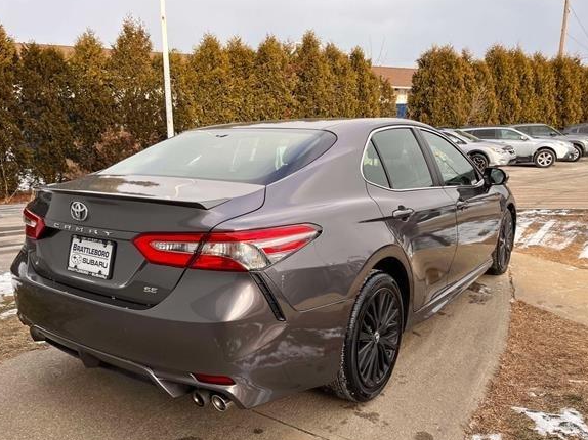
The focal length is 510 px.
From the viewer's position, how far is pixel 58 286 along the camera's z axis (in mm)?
2559

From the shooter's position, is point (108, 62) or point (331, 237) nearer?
point (331, 237)

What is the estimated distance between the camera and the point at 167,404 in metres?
2.93

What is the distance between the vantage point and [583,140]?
21132 mm

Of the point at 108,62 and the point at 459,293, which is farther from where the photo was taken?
the point at 108,62

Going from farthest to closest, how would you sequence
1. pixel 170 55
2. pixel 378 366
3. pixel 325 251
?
pixel 170 55 → pixel 378 366 → pixel 325 251

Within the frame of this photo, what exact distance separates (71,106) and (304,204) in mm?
12696

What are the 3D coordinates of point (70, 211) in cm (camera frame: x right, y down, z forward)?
(-112, -4, 254)

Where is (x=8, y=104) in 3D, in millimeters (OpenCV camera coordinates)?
(-6973, -2817, 12354)

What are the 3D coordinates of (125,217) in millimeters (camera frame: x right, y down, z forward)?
(-765, -12, 2305)

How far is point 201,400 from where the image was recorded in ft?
7.25

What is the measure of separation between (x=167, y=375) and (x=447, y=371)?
189cm

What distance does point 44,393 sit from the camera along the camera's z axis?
122 inches

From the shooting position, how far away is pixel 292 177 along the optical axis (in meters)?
2.56

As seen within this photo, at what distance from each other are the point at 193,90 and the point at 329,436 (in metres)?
14.2

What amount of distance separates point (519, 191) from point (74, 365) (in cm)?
1106

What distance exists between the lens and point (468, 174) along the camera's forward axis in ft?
14.4

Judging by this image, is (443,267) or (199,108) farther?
(199,108)

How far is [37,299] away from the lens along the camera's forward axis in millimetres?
2639

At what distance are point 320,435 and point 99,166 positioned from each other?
13058mm

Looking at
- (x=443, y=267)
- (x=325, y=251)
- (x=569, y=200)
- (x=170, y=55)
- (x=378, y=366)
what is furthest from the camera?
(x=170, y=55)

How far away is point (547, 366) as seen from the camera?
11.0 feet

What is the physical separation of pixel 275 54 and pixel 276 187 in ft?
51.6
